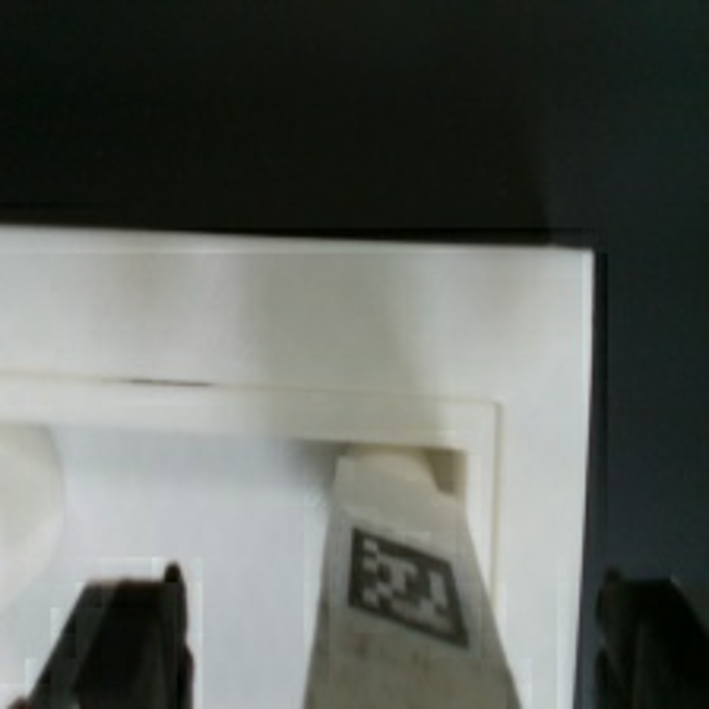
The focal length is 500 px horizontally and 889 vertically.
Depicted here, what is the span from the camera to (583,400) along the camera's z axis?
4.63 inches

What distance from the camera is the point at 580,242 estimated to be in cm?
14.2

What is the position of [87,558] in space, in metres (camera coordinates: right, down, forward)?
(-0.084, 0.036, 0.154)

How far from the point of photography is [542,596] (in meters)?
0.12

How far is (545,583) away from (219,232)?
0.10 m

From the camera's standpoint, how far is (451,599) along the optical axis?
8.6 cm

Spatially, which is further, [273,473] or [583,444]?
[273,473]

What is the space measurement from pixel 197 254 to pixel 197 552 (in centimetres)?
6.0

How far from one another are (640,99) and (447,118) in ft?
0.17

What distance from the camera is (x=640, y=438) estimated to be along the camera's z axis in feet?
0.48

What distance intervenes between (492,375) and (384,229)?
0.138 ft

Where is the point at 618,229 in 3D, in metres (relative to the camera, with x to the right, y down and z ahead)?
(0.073, -0.019, 0.141)

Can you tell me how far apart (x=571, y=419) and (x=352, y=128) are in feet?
0.24

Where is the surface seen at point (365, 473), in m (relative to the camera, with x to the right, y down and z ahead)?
(0.001, 0.017, 0.119)

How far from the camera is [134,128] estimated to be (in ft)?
0.47

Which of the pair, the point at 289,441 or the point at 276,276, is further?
the point at 289,441

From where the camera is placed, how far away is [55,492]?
0.491 feet

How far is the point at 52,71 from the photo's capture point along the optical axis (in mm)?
144

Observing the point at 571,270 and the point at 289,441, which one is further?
the point at 289,441

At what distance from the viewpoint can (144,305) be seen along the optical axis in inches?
4.72
